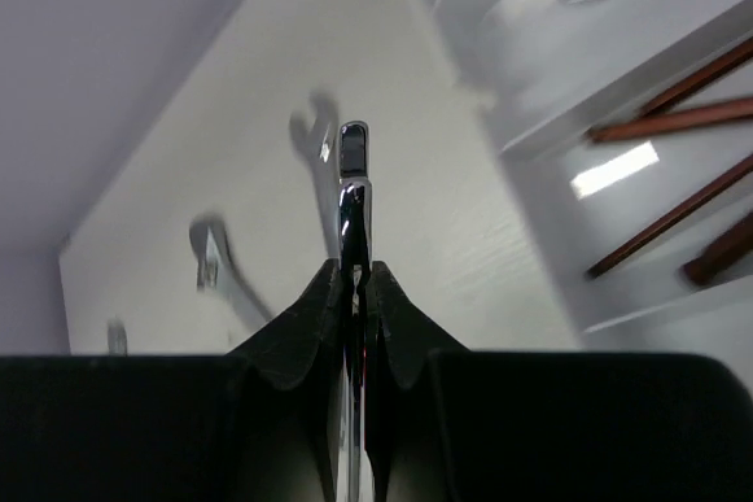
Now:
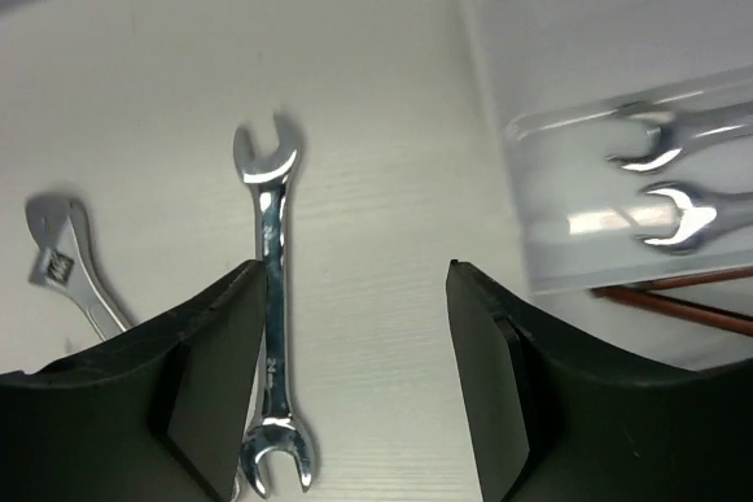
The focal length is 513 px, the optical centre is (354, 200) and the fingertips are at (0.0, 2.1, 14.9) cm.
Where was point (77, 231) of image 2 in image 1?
[217, 243]
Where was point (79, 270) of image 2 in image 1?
[221, 272]
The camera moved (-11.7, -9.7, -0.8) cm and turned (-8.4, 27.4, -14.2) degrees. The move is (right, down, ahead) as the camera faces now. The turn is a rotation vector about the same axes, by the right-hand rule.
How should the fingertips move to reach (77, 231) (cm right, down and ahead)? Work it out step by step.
In image 1: (217, 243)
Lens distortion: small
With the camera's turn undone = (217, 243) rotated by (8.4, -27.4, 14.2) degrees = (-111, 85)
Shift in x = -111 − 77 = -188 px
Pixels from centre = -111 − 354 = -465 px
Depth = (focal length × move right − pixels from centre × move ahead) ÷ shift = (513 × (-11.7) − (-465) × (-0.8)) ÷ (-188) = (-6002.1 − 372) ÷ (-188) = -6374.1 ÷ (-188) = 33.9 cm
Right of the camera ≈ -18.5 cm
Down from the camera ≈ 2.1 cm
Offset = (right, down, depth) − fingertips = (-18.5, 2.1, 33.9) − (0.0, 2.1, 14.9) = (-18.5, 0.0, 19.0) cm
Between the fingers? no
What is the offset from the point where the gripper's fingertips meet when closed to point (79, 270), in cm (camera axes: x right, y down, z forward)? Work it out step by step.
In image 1: (221, 272)
Lens distortion: small
With the camera's turn undone = (221, 272) rotated by (8.4, -27.4, 14.2) degrees = (-112, 124)
Shift in x = -112 − 79 = -191 px
Pixels from centre = -112 − 354 = -466 px
Depth = (focal length × move right − pixels from centre × move ahead) ÷ shift = (513 × (-11.7) − (-466) × (-0.8)) ÷ (-191) = (-6002.1 − 372.8) ÷ (-191) = -6374.9 ÷ (-191) = 33.4 cm
Right of the camera ≈ -18.1 cm
Down from the camera ≈ 4.6 cm
Offset = (right, down, depth) − fingertips = (-18.1, 4.6, 33.4) − (0.0, 2.1, 14.9) = (-18.1, 2.5, 18.5) cm
Between the fingers? no
